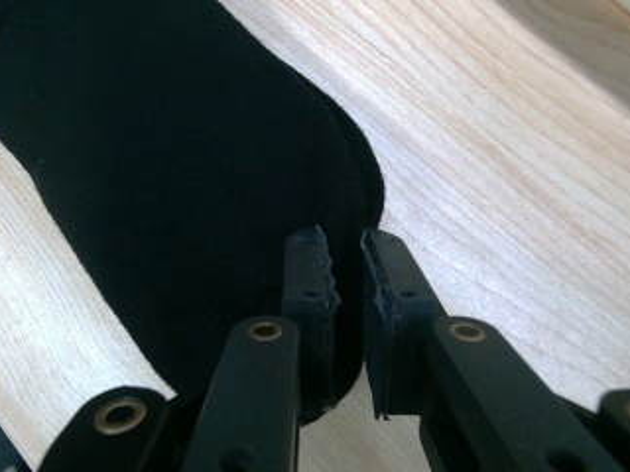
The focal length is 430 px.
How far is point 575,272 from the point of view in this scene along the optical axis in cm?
12.9

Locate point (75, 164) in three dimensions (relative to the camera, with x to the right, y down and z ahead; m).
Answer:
(-0.074, -0.022, 0.130)

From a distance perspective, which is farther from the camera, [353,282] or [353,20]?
[353,20]

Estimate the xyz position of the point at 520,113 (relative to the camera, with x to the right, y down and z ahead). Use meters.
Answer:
(0.065, -0.039, 0.136)

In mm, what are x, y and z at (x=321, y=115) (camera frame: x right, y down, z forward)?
(2, -33, 115)

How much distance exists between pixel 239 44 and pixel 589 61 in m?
0.109

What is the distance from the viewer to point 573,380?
4.91 inches

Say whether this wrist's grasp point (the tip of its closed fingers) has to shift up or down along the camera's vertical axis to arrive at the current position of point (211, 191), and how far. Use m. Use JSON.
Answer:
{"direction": "up", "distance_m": 0.019}

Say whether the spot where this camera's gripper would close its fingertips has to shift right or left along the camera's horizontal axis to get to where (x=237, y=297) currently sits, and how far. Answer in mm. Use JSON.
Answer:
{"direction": "left", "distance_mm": 26}

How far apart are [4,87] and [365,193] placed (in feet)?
0.412

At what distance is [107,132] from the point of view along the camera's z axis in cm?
12.9

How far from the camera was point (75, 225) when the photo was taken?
12.8cm

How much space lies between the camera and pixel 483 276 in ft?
0.429

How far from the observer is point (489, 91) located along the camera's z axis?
0.452 feet

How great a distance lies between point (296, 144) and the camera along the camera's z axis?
115 millimetres

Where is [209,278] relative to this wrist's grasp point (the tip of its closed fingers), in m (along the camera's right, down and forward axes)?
(-0.034, 0.005, 0.001)

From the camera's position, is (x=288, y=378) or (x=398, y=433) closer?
(x=288, y=378)

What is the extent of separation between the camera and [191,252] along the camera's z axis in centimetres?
11.6

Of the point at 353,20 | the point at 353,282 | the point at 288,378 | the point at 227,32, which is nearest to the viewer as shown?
the point at 288,378

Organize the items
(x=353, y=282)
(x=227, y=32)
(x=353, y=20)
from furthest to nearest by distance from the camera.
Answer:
1. (x=353, y=20)
2. (x=227, y=32)
3. (x=353, y=282)

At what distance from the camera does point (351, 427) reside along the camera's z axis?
12.8cm

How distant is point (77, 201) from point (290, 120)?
0.229 feet

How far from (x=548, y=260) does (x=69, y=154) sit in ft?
0.493

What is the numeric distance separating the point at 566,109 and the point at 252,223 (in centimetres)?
10.4

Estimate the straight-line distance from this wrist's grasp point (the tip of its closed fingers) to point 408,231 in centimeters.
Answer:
3.3

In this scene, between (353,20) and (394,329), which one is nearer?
(394,329)

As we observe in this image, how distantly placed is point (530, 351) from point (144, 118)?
133 millimetres
